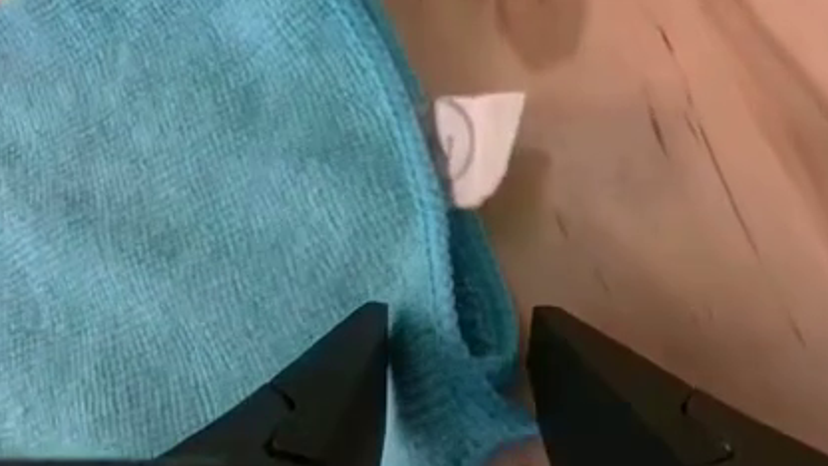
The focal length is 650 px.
sideways move to the small white care tag (centimeters; count right as positive): 0.1
fingers-to-small white care tag vertical offset, tool frame (centimeters; use signs: + is down): -3.0
the small white care tag observed depth (centimeters): 11.1
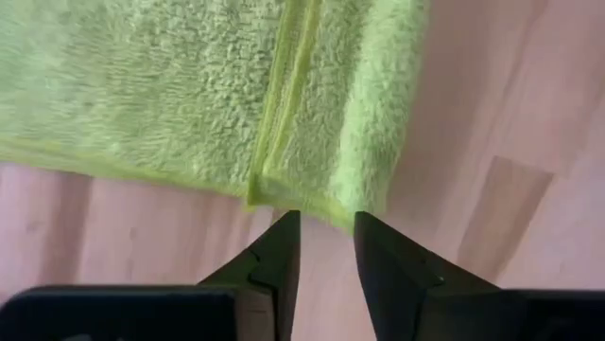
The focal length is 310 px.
fingers-to-narrow strip near (331, 105) vertical offset, tool frame (centimeters; positive means down): -3.8
the narrow strip near (331, 105) observed depth (centimeters): 12.7
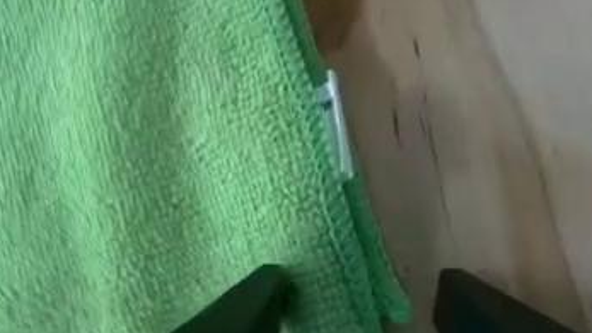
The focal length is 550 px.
fingers-to-small white tag near (340, 125) vertical offset, tool frame (centimeters; positive means down): -3.4
the small white tag near (340, 125) observed depth (centimeters): 9.8
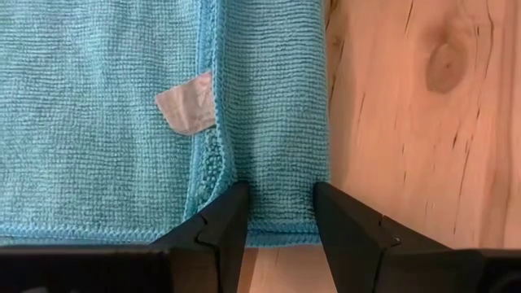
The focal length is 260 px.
fingers-to-folded strip near (273, 122) vertical offset, tool frame (centimeters; count down as positive): -2.9
the folded strip near (273, 122) observed depth (centimeters): 10.8
